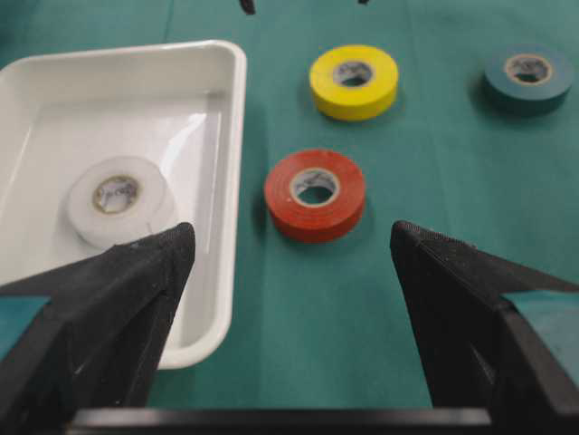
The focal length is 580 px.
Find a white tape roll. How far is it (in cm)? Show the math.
Pixel: (121, 203)
Edges: (68, 217), (166, 184)
Size in pixels = sqrt((166 - 68)**2 + (217 - 184)**2) = 103 px
True size ~ 7.6 cm
Depth = focal length * true size / size in pixels = 580 * 7.6 / 103 = 42.8 cm
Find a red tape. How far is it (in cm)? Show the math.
Pixel: (306, 222)
Edges: (265, 196), (364, 196)
Size in pixels = 364 - 265 = 99 px
True size ~ 7.2 cm
Depth = focal length * true size / size in pixels = 580 * 7.2 / 99 = 42.2 cm
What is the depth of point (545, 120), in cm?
46.5
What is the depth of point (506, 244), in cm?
40.2
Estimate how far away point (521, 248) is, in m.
0.398
